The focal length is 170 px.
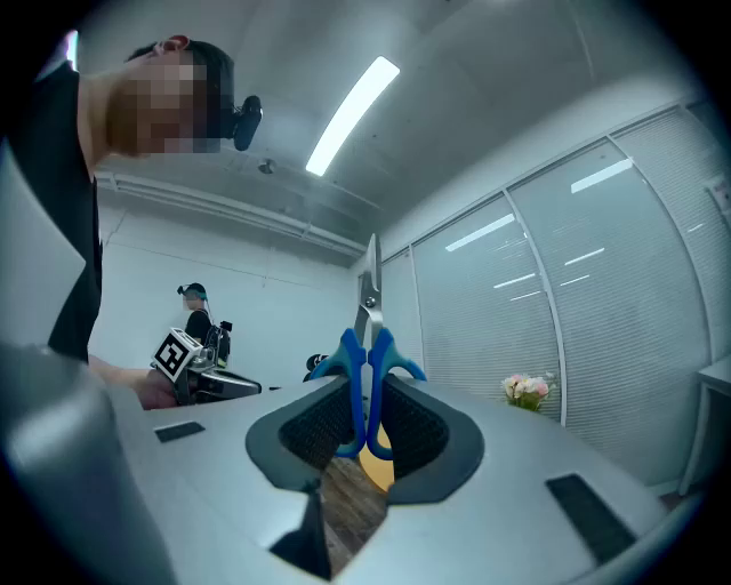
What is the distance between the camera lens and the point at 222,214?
1.656 meters

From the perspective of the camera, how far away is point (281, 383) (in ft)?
6.163

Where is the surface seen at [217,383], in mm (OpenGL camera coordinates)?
(-238, -147, -204)

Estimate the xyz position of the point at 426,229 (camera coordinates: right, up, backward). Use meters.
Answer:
(0.654, 0.682, -1.777)

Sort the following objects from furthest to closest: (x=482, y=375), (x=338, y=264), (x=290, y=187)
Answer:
(x=338, y=264) → (x=290, y=187) → (x=482, y=375)

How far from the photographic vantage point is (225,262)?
1.897 metres

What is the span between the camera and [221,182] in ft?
6.093

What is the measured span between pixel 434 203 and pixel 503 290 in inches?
47.01

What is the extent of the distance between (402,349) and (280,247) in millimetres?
2195

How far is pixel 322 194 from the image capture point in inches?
93.43

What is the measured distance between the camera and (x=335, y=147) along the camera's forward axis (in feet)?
4.249

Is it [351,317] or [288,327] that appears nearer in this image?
[288,327]

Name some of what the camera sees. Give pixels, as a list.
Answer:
- scissors (368,343)

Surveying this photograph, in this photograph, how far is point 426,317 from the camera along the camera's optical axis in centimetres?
160.4

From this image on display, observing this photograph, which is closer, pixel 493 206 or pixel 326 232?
pixel 493 206

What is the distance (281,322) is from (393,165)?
268.0cm

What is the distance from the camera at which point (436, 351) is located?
1.435m

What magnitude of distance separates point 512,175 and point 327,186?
233.8 centimetres
